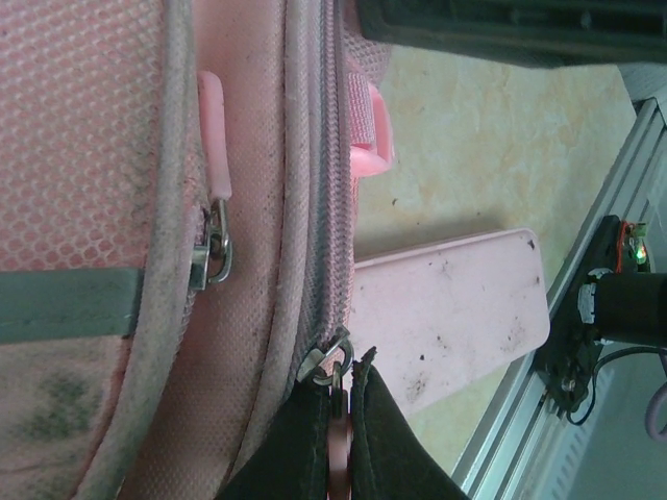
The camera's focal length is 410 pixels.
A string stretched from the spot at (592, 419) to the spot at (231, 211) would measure 41.9cm.
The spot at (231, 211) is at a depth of 9.7cm.
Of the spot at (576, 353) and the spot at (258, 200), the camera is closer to the spot at (258, 200).
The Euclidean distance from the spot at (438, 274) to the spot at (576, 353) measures 19.9cm.
